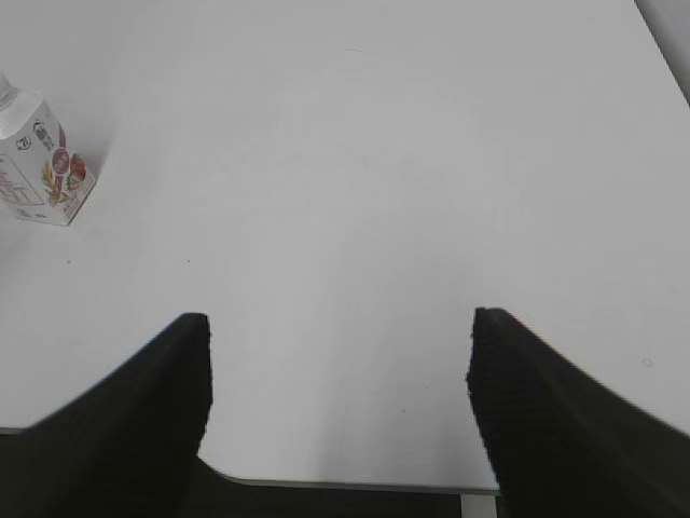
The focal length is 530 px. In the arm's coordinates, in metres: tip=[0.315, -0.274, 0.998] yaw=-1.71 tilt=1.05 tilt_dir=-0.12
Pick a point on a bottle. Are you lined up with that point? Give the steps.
Bottle: at (46, 182)
Where the gripper would land if it went straight down: (346, 516)
Gap right in the picture ≈ -0.226 m
Gap up in the picture ≈ 0.228 m
Picture right, in the arm's axes = (cos(yaw), sin(yaw)) = (cos(-1.71), sin(-1.71)) = (-0.139, -0.990)
Picture up, in the arm's axes = (-sin(yaw), cos(yaw)) = (0.990, -0.139)
Move = gap right × picture right + gap up × picture up = -0.226 × (-0.139, -0.990) + 0.228 × (0.990, -0.139) = (0.257, 0.192) m
Goal = tip + move = (0.315, -0.274) + (0.257, 0.192) = (0.572, -0.082) m
Length of the move = √(0.257² + 0.192²) = 0.321 m
Lined up (within 0.02 m)? 0.321 ≥ 0.02, so no
